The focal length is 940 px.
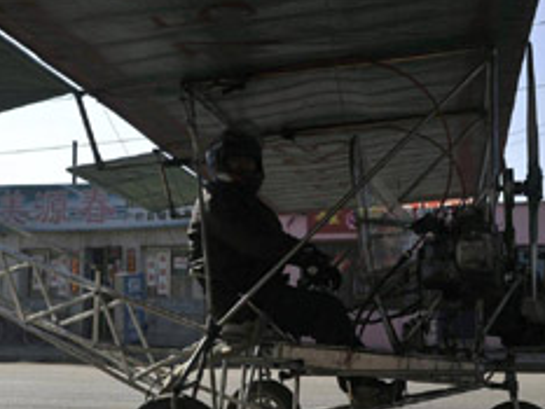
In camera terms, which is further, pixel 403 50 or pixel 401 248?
pixel 401 248

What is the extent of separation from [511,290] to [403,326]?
104 cm

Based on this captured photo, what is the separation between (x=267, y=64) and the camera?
232 inches

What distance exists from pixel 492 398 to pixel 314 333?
6211mm

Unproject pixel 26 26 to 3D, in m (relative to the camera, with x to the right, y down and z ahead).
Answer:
(-1.34, -0.97, 5.04)

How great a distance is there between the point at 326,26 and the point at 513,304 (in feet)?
6.47

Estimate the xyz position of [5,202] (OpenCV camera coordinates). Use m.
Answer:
(-8.05, -0.07, 27.94)

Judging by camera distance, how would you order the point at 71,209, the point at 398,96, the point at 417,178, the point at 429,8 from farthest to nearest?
the point at 71,209 > the point at 417,178 > the point at 398,96 > the point at 429,8

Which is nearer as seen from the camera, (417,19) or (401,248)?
(417,19)

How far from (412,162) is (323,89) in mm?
2169

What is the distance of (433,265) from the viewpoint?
557 centimetres

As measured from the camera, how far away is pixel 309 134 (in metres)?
7.39

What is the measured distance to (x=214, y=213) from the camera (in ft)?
18.2

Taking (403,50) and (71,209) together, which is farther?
(71,209)

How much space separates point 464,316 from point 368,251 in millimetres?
1601

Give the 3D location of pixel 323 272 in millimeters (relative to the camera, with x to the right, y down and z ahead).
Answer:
(305, 404, 5611)

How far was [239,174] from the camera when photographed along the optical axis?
227 inches

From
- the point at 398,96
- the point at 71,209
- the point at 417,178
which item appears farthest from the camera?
the point at 71,209

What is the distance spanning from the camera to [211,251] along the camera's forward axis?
5628 millimetres

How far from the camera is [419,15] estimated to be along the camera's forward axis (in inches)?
202

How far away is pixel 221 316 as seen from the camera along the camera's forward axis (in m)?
5.48

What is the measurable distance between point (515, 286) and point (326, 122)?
230 cm

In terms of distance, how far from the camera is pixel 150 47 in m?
5.51
